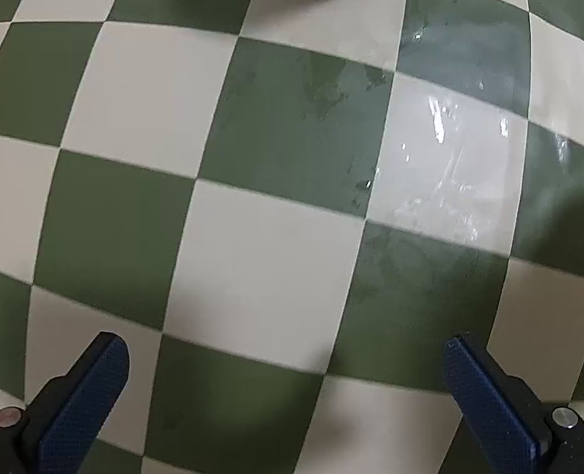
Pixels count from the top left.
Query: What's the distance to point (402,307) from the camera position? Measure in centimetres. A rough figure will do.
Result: 17 cm
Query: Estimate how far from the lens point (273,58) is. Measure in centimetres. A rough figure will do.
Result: 17 cm
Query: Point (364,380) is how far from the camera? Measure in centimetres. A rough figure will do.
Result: 17 cm
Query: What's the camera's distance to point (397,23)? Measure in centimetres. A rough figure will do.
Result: 17 cm
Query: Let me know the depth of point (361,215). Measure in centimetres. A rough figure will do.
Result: 17 cm
